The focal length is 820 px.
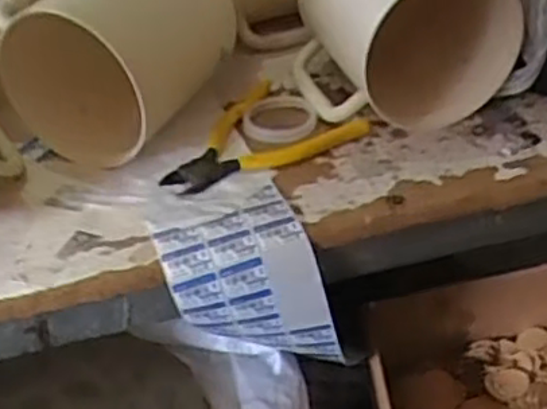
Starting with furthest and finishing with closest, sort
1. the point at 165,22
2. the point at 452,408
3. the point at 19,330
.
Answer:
the point at 165,22 → the point at 452,408 → the point at 19,330

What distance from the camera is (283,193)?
0.638 meters

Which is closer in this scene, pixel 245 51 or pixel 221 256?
pixel 221 256

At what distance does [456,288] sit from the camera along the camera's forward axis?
2.565 ft

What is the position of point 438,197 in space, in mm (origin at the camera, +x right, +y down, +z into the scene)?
(125, -5, 627)

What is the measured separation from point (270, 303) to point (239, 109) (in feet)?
0.699

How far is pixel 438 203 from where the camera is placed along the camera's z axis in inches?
24.56

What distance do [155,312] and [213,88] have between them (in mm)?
234

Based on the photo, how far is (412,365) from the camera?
83.2 centimetres

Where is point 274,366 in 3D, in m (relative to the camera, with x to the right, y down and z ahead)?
(0.001, 0.145, 0.727)

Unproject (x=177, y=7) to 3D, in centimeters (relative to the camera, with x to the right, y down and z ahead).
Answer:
(-10.2, -20.7, 88.0)

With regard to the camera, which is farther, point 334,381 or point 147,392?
point 334,381

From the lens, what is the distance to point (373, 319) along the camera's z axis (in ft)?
2.594

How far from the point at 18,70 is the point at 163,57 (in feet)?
1.060

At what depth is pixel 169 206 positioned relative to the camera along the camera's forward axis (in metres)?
0.627

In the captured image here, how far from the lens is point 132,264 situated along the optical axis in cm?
58.0

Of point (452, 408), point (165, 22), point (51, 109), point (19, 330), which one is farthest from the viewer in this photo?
point (165, 22)

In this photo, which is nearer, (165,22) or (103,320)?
(103,320)

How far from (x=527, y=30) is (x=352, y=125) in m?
0.161

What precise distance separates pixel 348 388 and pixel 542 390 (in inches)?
9.24

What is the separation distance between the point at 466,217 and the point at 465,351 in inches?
9.25

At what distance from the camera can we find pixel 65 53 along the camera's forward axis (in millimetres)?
647

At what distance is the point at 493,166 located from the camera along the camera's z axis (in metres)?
0.650
